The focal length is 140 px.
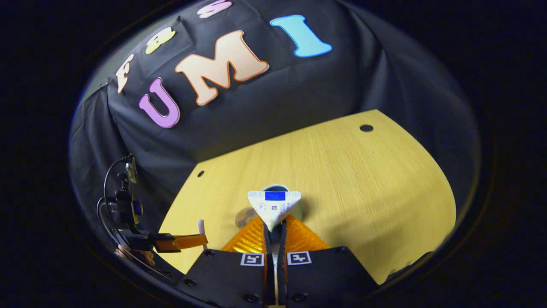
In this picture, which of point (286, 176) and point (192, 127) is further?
point (192, 127)

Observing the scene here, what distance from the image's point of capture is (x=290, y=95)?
0.533m

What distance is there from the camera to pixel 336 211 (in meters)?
0.270

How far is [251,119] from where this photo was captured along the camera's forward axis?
61.7 centimetres

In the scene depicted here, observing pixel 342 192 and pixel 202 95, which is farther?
pixel 202 95

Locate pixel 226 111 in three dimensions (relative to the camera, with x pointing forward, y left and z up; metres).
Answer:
(0.596, 0.223, 0.248)

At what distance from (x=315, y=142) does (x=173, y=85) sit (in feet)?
2.510

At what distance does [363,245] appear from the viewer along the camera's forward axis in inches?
6.75

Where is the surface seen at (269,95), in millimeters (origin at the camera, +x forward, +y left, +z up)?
(540, 16, 304)

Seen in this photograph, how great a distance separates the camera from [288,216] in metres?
0.119

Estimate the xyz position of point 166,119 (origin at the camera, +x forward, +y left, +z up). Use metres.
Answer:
(0.565, 0.598, 0.242)

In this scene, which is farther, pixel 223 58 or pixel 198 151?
pixel 198 151

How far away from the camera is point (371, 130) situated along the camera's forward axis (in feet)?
1.382

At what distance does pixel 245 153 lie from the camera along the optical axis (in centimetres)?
67.9

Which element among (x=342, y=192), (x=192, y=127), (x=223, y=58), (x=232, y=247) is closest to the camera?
(x=232, y=247)

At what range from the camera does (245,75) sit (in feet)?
1.597

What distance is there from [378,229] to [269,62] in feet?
2.325

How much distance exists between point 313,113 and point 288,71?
24.4 centimetres

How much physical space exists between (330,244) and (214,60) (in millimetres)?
821

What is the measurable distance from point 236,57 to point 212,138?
488 mm

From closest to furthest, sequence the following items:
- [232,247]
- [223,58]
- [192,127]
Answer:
[232,247] → [223,58] → [192,127]

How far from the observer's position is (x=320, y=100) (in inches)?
20.98

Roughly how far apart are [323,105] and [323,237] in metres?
0.568
